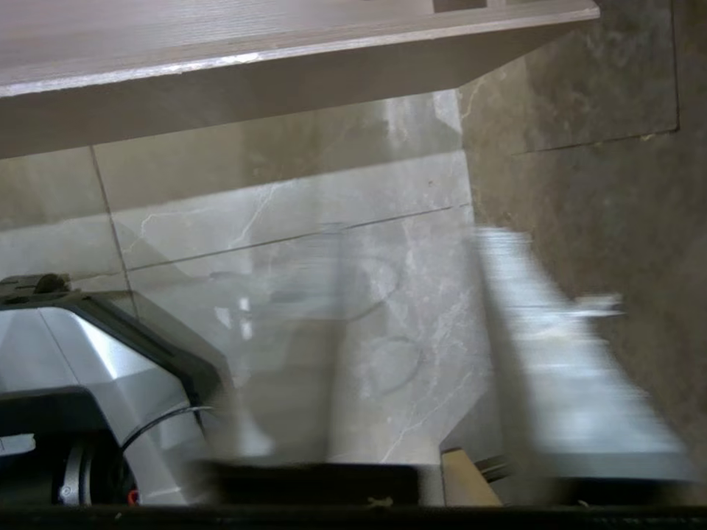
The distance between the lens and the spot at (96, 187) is 0.719 m.
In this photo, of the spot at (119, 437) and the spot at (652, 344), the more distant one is the spot at (119, 437).
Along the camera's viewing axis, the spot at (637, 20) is 0.387 m out.
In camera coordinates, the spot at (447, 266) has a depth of 0.808 m.
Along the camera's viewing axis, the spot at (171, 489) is 0.553 m out.
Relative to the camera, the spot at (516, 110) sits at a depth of 0.605 m.
